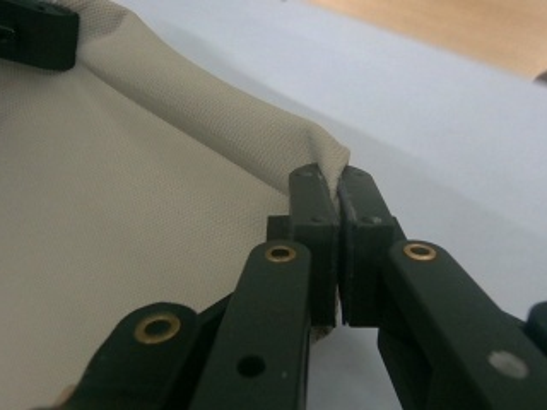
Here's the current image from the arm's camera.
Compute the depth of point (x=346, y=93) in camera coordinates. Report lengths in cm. 16.5 centimeters
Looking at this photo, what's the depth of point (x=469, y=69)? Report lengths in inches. 6.1 inches
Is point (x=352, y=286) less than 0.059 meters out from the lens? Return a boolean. false
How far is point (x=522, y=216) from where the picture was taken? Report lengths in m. 0.124 meters
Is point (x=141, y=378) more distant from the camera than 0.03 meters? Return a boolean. true
